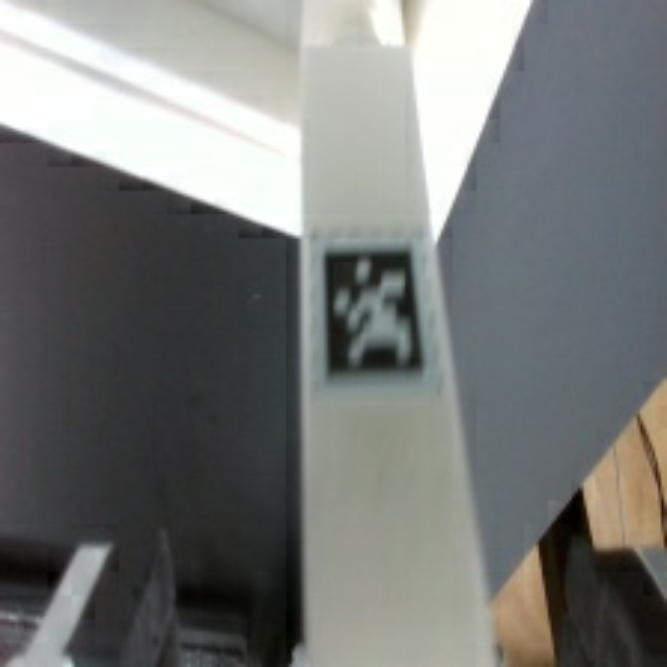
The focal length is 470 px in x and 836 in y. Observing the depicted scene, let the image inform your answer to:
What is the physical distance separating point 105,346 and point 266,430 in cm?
9.6

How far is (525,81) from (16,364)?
28.0cm

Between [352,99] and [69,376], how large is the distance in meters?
0.226

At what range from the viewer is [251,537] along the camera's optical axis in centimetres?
36.6

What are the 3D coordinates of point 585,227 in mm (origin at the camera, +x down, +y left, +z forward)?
(-27, -117, 224)

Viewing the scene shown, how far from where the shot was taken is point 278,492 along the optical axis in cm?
33.6

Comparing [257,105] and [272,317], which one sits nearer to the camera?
[257,105]

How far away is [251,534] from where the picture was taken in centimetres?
36.4

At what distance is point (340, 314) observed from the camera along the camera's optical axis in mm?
99

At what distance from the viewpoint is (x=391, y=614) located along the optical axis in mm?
77

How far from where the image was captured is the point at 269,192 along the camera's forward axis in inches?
6.84

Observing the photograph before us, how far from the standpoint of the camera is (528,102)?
0.193m

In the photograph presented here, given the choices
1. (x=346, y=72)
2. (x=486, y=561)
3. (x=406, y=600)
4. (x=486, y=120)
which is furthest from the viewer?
(x=486, y=561)

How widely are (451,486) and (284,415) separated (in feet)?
0.705

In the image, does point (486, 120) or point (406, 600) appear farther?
point (486, 120)

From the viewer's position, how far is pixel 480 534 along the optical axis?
0.365 meters

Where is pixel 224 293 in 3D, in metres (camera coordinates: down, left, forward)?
(-0.010, 0.059, 0.244)

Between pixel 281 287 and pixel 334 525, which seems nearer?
pixel 334 525

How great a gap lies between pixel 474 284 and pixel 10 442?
29.4cm

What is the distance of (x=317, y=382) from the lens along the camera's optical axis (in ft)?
0.306

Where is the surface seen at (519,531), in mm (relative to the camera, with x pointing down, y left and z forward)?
(88, -139, 362)

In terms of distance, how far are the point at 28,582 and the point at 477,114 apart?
0.393m

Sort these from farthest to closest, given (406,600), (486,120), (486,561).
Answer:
(486,561) > (486,120) > (406,600)
